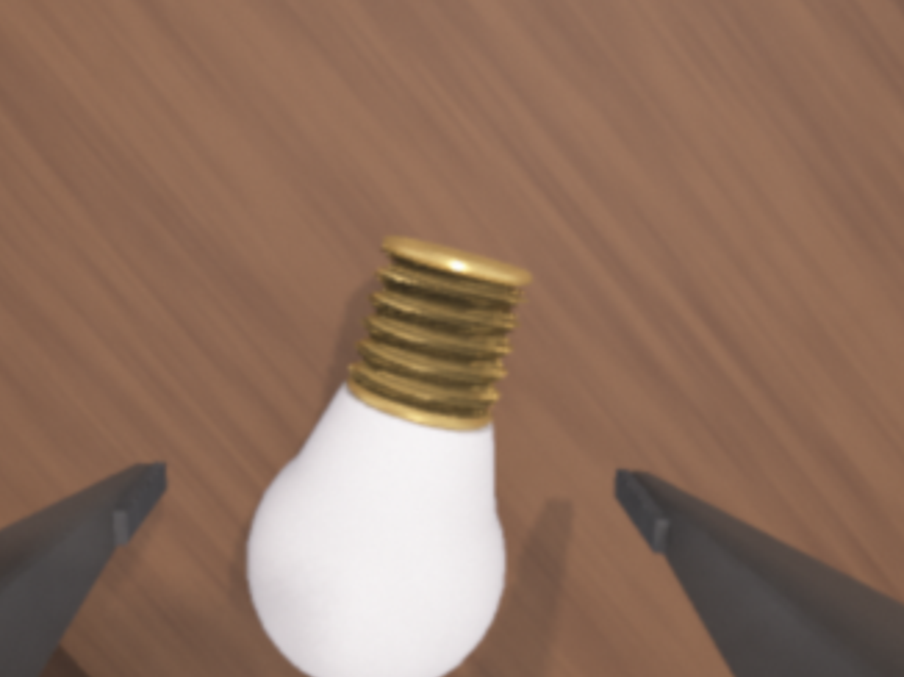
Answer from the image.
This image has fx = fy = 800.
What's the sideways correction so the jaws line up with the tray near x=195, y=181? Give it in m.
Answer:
left 0.037 m
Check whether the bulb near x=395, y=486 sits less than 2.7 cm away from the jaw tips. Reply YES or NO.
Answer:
YES
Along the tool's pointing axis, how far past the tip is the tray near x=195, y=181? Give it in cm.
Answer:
~2.8 cm
